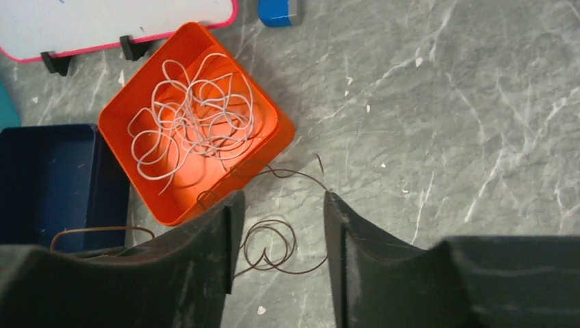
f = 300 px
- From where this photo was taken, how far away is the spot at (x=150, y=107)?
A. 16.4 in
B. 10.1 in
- A
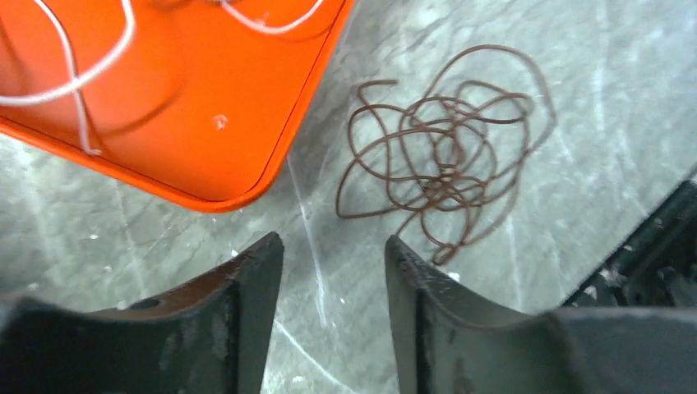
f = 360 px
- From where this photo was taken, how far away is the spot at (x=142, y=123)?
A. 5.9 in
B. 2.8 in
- A
